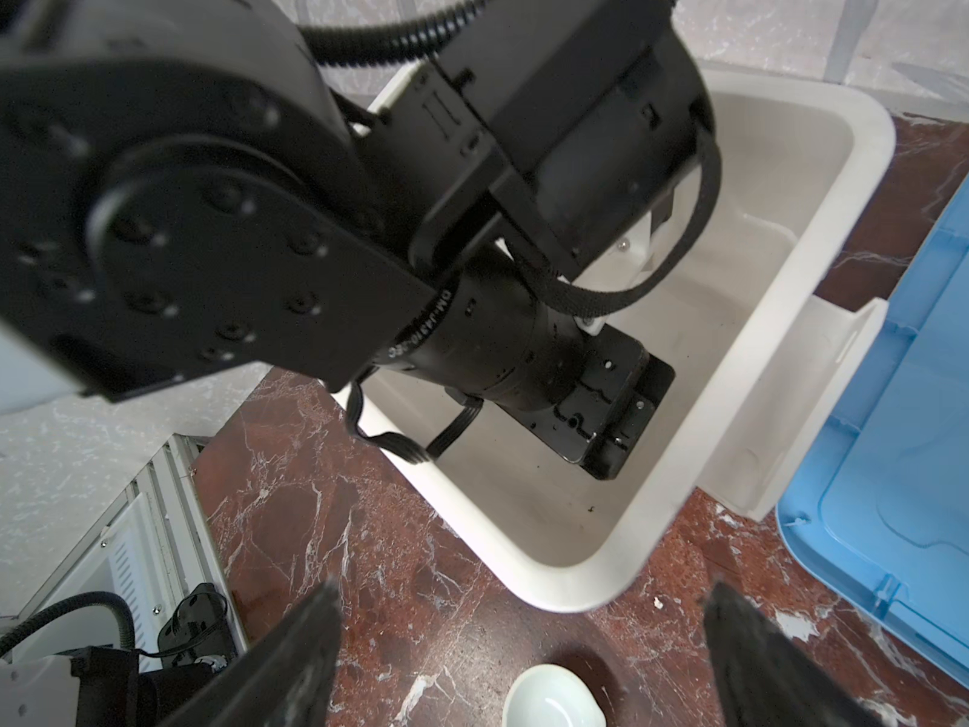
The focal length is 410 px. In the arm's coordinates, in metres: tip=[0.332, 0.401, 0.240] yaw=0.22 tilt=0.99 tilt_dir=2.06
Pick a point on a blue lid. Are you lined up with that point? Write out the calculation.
Blue lid: pixel (946, 508)
Where the gripper would land if lowered vertically: (576, 596)
Gap right in the image ≈ 0.180 m
Gap up in the image ≈ 0.039 m
Image right, in the arm's axes = (cos(yaw), sin(yaw)) = (cos(0.22), sin(0.22)) = (0.976, 0.218)
Image up, in the arm's axes = (-sin(yaw), cos(yaw)) = (-0.218, 0.976)
Move = gap right × image right + gap up × image up = 0.180 × (0.976, 0.218) + 0.039 × (-0.218, 0.976) = (0.167, 0.077) m
Goal = tip + move = (0.332, 0.401) + (0.167, 0.077) = (0.499, 0.478) m
Distance to move = √(0.167² + 0.077²) = 0.184 m
Lined up (within 0.02 m)? 0.184 ≥ 0.02, so no
